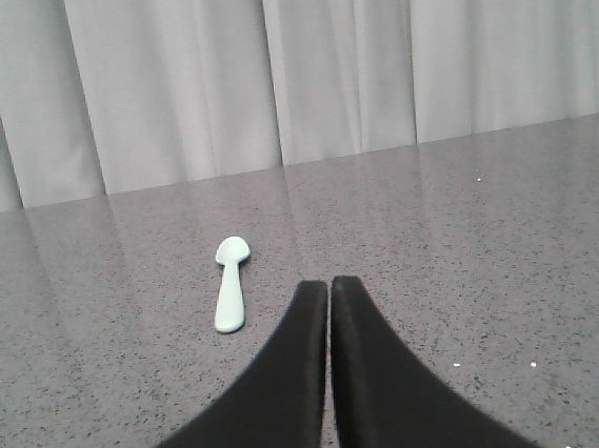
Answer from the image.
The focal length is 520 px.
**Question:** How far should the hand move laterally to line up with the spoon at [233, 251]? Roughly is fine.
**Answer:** Should be 8 cm left.

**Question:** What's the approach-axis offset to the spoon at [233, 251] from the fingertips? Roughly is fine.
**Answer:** 34 cm.

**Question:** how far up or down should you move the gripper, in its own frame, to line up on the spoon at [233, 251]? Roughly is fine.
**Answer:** It's 17 cm down in the gripper's frame.

